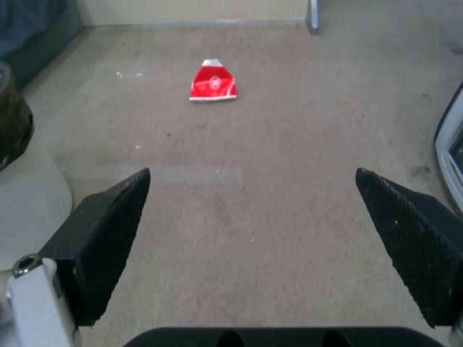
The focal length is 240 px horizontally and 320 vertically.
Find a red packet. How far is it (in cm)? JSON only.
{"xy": [213, 82], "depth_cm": 82.1}
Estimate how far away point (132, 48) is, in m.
1.115
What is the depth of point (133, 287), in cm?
45.5
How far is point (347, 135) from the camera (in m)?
0.667
